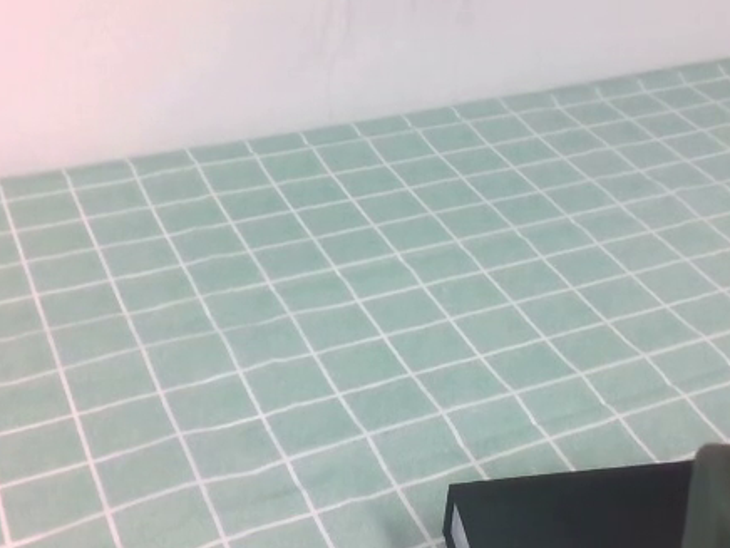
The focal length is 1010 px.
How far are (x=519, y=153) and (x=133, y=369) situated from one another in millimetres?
386

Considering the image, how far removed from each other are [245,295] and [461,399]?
0.172 m

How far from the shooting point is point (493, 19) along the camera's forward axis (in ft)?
2.838

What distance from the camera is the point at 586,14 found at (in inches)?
35.37

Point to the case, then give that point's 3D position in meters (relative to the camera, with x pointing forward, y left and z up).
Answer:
(571, 547), at (0.448, -0.092, -0.122)

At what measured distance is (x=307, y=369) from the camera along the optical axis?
0.624m

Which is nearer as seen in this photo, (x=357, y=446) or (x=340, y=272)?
(x=357, y=446)

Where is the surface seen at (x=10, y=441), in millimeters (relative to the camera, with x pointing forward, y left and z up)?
(571, 198, -94)

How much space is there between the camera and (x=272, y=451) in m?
0.566

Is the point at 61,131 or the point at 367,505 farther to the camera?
the point at 61,131

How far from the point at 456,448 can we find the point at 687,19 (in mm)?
561

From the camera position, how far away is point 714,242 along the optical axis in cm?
73.9

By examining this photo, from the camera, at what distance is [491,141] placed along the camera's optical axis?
2.829ft

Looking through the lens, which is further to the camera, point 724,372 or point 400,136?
point 400,136

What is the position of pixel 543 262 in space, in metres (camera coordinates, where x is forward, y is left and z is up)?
(0.716, -0.127, 0.008)

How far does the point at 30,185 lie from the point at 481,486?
47.2 cm

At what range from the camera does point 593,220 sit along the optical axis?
0.762 m

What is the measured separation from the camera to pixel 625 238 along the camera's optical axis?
29.20 inches
